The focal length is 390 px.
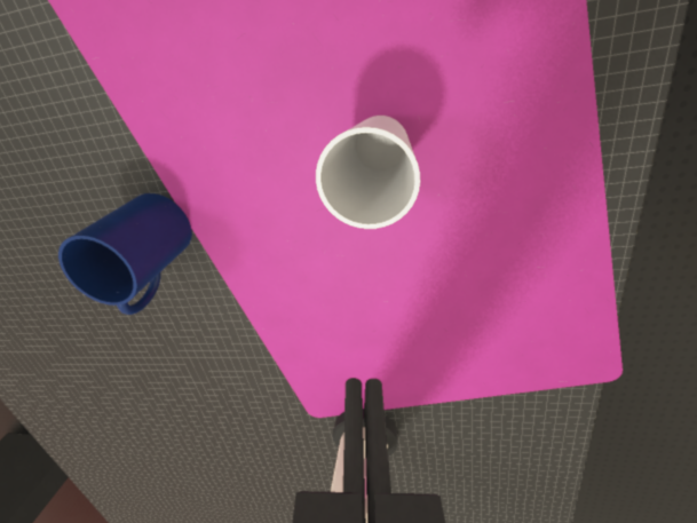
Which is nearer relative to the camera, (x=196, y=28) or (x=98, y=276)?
(x=196, y=28)

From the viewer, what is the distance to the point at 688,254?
3.917ft

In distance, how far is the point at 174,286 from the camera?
47.1cm

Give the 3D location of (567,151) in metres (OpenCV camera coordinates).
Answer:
(0.179, -0.090, 0.323)

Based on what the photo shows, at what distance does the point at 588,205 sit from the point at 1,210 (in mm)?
625

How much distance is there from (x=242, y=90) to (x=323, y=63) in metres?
0.08

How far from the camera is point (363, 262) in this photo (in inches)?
16.12

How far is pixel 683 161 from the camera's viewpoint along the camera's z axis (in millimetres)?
1068

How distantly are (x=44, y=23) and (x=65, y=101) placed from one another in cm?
6.4

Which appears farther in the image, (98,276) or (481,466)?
(481,466)

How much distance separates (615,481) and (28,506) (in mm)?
2947

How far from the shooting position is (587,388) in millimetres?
447

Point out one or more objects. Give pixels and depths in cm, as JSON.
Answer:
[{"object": "cup", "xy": [369, 174], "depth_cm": 34.3}, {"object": "mug", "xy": [136, 242], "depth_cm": 34.7}]

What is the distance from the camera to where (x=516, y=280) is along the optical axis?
391 mm

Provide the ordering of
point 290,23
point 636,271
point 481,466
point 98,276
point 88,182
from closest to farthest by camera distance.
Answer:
1. point 290,23
2. point 98,276
3. point 88,182
4. point 481,466
5. point 636,271

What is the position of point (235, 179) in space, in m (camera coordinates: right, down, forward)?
(-0.112, -0.081, 0.384)

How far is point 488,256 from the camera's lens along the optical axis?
0.38 metres

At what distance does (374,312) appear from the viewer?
44.1 centimetres
